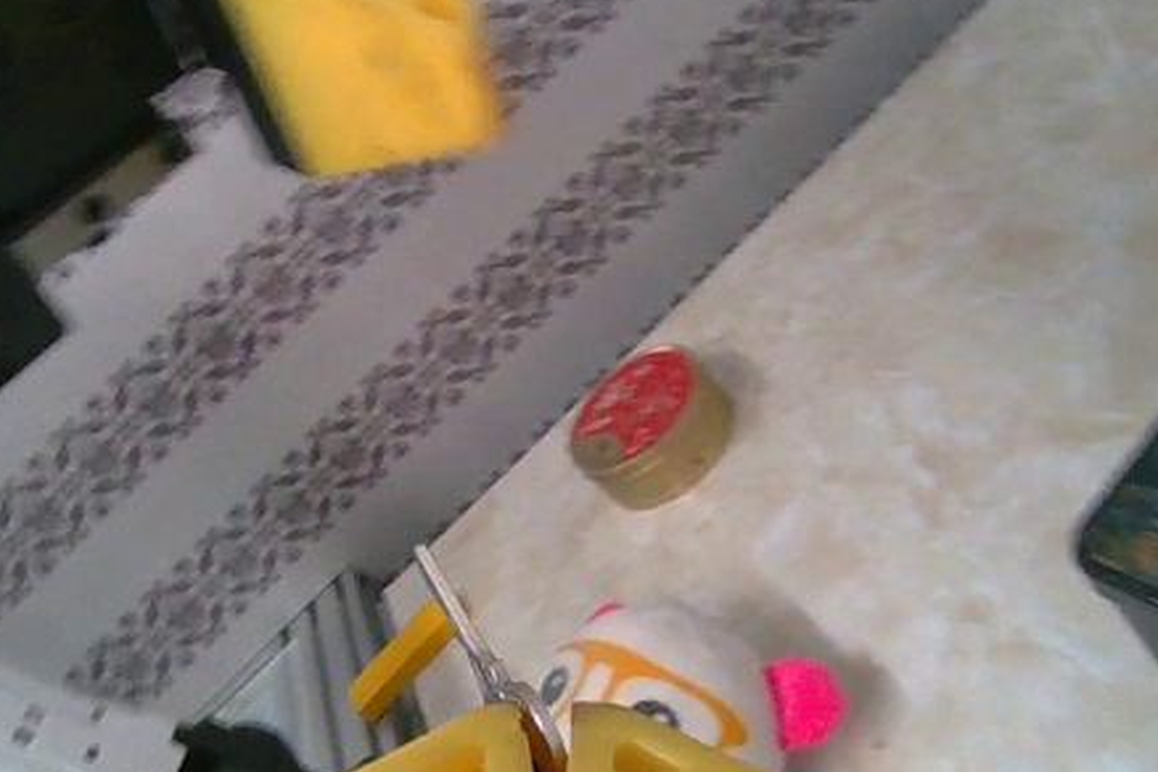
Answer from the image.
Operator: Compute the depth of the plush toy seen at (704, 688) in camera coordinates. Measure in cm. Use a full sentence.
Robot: Looking through the camera, the plush toy seen at (704, 688) is about 41.2 cm away.
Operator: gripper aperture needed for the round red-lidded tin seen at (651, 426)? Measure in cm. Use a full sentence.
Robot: The true width of the round red-lidded tin seen at (651, 426) is 9.2 cm.
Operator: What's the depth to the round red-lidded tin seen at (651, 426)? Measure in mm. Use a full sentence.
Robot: The round red-lidded tin seen at (651, 426) lies at roughly 606 mm from the camera.
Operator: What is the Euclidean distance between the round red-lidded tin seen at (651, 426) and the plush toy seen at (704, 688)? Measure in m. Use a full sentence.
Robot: The direct distance between the round red-lidded tin seen at (651, 426) and the plush toy seen at (704, 688) works out to 0.216 m.
